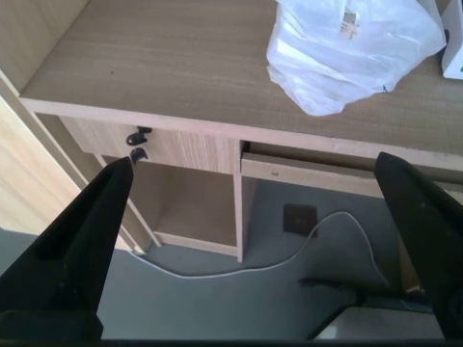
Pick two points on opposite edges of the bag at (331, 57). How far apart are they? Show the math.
Real size ≈ 17.8 cm
Edge pixels: (267, 57), (424, 57)
Apparent size = 424 - 267 = 157 px
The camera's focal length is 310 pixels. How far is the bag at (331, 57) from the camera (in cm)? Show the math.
Depth = focal length * real size / apparent size = 310 * 17.8 / 157 = 35.1 cm
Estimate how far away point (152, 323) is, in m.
0.939
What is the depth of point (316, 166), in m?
0.484
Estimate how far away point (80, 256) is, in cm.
8.5
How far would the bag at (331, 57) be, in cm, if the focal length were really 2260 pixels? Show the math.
Depth = focal length * real size / apparent size = 2260 * 17.8 / 157 = 256.2 cm
